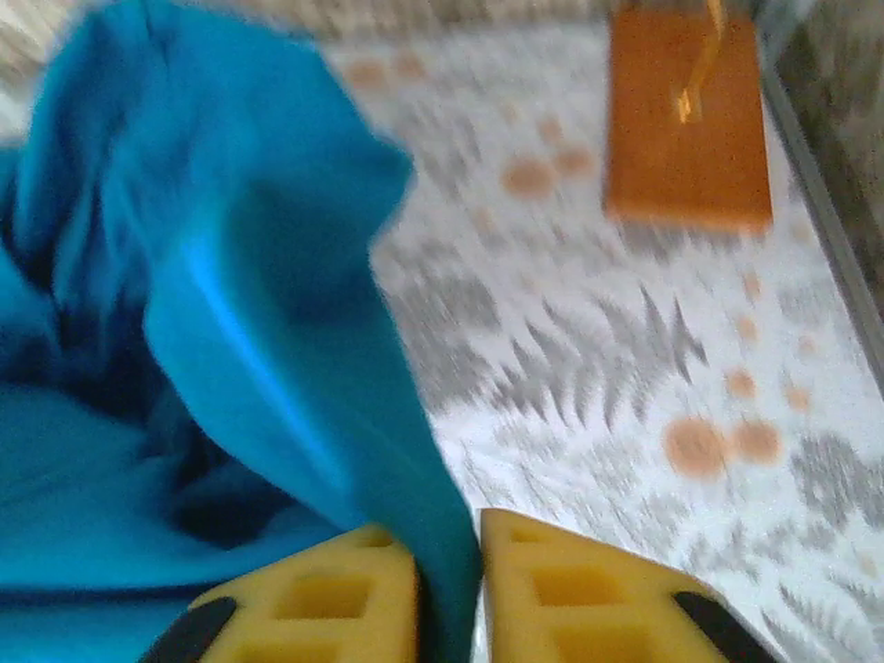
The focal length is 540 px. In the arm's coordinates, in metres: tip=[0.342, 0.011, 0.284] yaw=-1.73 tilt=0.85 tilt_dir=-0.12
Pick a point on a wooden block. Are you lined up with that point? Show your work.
Wooden block: pixel (677, 173)
Where the gripper would land if it went straight down: (469, 559)
Offset right in the image ~ 0.168 m
Offset up in the image ~ 0.271 m
Image right, in the arm's axes = (cos(yaw), sin(yaw)) = (cos(-1.73), sin(-1.73)) = (-0.159, -0.987)
Image up, in the arm's axes = (-sin(yaw), cos(yaw)) = (0.987, -0.159)
Move = offset right * image right + offset up * image up = 0.168 * (-0.159, -0.987) + 0.271 * (0.987, -0.159) = (0.241, -0.209) m
Target = tip + move = (0.342, 0.011) + (0.241, -0.209) = (0.583, -0.198) m
Distance to move = sqrt(0.241**2 + (-0.209)**2) = 0.319 m
Lined up (within 0.02 m)? 0.319 >= 0.02, so no
